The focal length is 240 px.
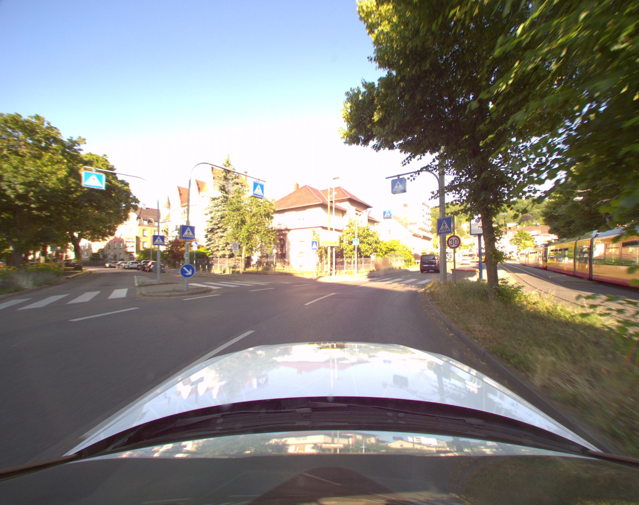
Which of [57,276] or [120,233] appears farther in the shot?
[120,233]

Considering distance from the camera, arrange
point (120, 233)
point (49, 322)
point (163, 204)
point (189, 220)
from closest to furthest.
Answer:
1. point (49, 322)
2. point (189, 220)
3. point (163, 204)
4. point (120, 233)

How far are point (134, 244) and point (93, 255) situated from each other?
38.0 feet

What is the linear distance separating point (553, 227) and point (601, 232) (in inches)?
38.8

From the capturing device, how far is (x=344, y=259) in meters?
24.2

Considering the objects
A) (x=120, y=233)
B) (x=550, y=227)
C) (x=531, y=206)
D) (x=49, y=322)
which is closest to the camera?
(x=550, y=227)

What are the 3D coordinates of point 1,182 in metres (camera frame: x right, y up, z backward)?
(-19.55, 4.08, -14.48)

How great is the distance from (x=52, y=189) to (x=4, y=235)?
5.12 m

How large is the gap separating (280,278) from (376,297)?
1174 centimetres

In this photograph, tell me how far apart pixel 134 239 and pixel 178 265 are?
126ft

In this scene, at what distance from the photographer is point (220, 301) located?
28.5ft

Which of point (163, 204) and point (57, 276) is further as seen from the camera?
point (163, 204)

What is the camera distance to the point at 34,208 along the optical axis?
18125 mm

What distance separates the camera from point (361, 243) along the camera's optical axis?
26217 mm

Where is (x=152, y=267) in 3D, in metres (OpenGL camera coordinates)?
(-22.37, -2.12, -31.16)

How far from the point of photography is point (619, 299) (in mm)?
3473

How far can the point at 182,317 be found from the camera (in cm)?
629

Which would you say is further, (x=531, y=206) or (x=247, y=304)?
(x=247, y=304)

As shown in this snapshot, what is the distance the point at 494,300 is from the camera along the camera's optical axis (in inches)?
274

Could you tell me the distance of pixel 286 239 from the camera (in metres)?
28.3

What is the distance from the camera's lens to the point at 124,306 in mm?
7996

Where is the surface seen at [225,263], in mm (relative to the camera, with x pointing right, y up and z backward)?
(-12045, -1501, -29346)

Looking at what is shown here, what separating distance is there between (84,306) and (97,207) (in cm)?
1512
